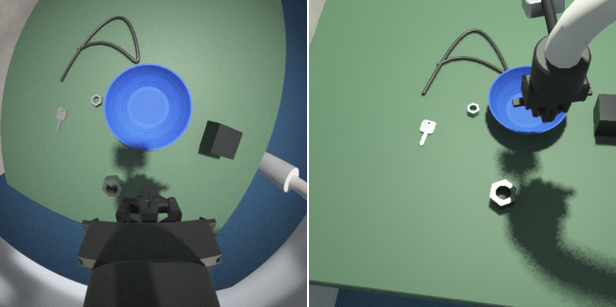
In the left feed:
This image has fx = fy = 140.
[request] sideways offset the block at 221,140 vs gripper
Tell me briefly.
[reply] Close to 4.6 inches right.
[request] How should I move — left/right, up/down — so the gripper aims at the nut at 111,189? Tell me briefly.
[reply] 3.1 inches left and 3.0 inches down.
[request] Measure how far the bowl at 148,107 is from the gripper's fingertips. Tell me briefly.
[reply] About 5.8 inches straight-line.
